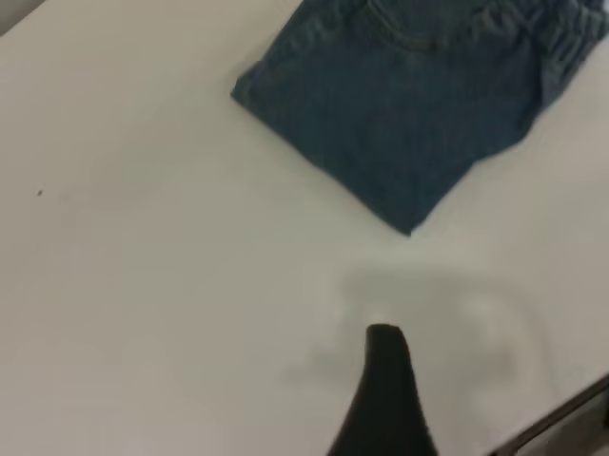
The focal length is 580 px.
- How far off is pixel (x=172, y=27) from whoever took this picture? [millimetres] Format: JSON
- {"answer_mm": 548}
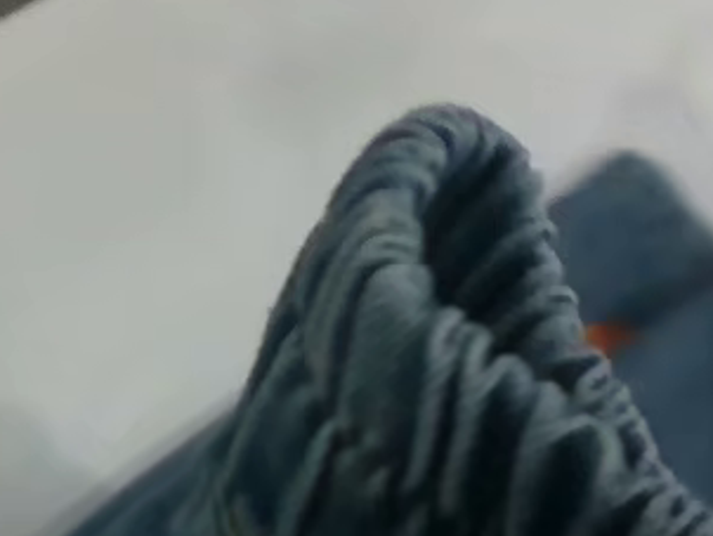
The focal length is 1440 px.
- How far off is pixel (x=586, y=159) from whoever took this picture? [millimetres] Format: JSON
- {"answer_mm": 446}
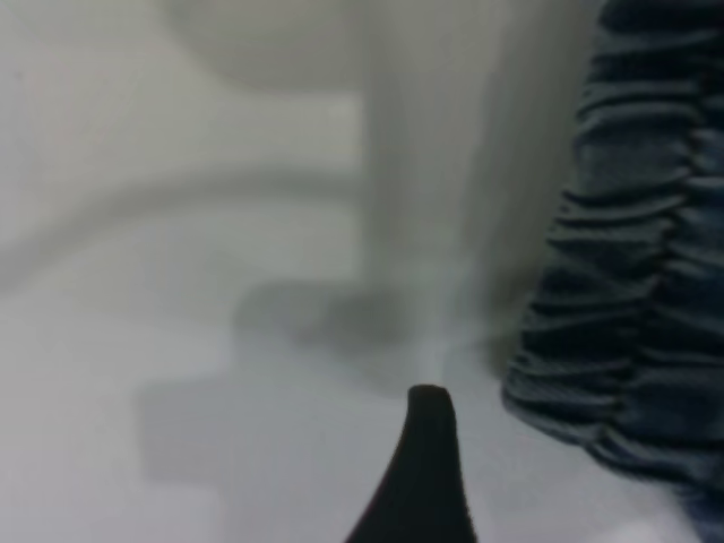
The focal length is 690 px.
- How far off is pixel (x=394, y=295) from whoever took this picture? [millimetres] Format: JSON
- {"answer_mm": 130}
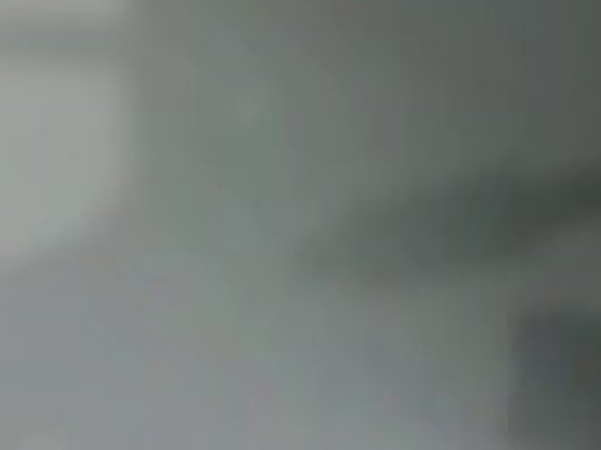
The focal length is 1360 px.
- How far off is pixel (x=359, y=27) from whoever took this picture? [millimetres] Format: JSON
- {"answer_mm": 154}
